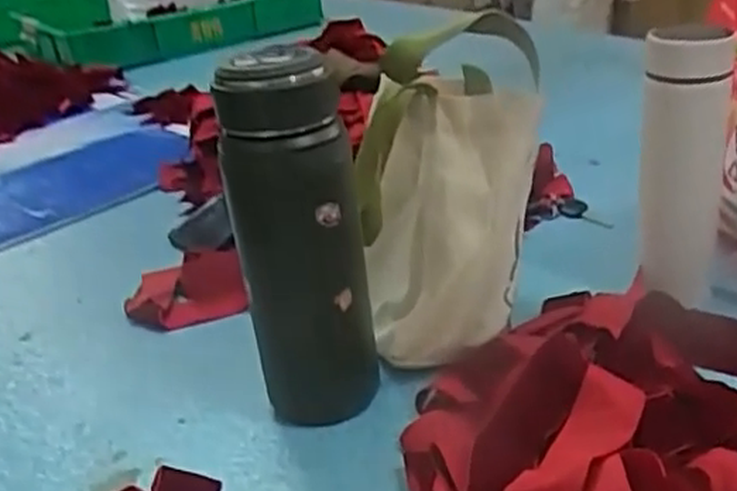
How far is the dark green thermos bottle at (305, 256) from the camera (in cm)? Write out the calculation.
Opposite edges: (269, 46), (324, 425)
True size ≈ 25.7 cm
Apparent size = sqrt((324 - 269)^2 + (425 - 46)^2) = 383 px
Focal length ≈ 830 px
Distance = focal length * true size / apparent size = 830 * 25.7 / 383 = 55.7 cm
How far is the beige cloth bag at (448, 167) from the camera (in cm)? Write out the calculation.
Opposite edges: (475, 12), (414, 369)
True size ≈ 28.4 cm
Apparent size = sqrt((475 - 414)^2 + (369 - 12)^2) = 362 px
Distance = focal length * true size / apparent size = 830 * 28.4 / 362 = 65.1 cm
